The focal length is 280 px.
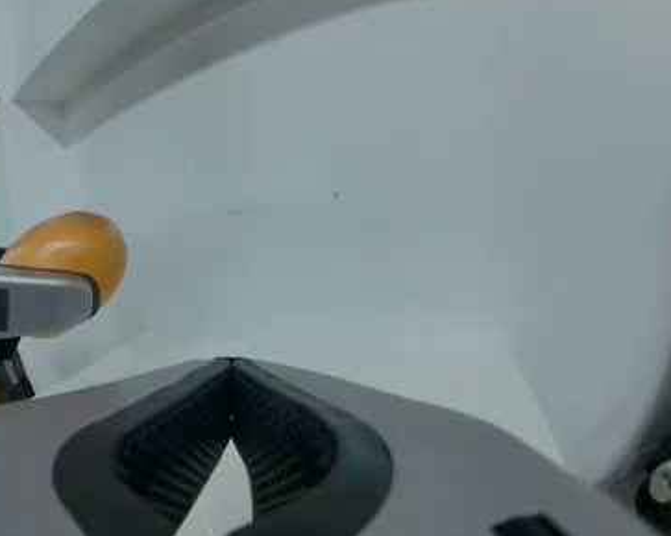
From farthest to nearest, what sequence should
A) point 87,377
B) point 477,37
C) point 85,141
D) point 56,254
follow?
point 85,141, point 87,377, point 477,37, point 56,254

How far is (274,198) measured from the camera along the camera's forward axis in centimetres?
45.8

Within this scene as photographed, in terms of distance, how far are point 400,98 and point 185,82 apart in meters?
0.40

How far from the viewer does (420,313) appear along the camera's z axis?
48.1cm

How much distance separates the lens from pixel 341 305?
0.50 m

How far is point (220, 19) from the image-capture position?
0.36 meters

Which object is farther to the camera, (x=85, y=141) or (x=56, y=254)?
(x=85, y=141)

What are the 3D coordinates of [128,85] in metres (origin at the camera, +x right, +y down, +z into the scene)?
(-0.441, -0.408, 0.420)

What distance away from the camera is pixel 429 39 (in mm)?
344

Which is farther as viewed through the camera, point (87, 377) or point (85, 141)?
point (85, 141)

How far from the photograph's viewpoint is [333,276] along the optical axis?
1.591 ft

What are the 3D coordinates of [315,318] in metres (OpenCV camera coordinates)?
(-0.035, 0.092, 0.517)

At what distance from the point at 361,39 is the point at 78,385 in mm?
813

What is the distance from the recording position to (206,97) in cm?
41.1

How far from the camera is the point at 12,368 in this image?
116.9 centimetres

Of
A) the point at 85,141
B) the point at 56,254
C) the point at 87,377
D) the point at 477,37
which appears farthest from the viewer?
the point at 85,141

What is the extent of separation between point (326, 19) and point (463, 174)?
318 millimetres

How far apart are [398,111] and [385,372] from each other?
399 mm

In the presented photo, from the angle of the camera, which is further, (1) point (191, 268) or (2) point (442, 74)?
(1) point (191, 268)

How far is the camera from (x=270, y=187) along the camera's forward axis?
0.45 metres

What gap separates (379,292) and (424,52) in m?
0.38

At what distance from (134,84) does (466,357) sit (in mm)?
846

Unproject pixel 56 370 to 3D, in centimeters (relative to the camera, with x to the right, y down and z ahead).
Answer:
(-73.7, 33.7, 52.0)
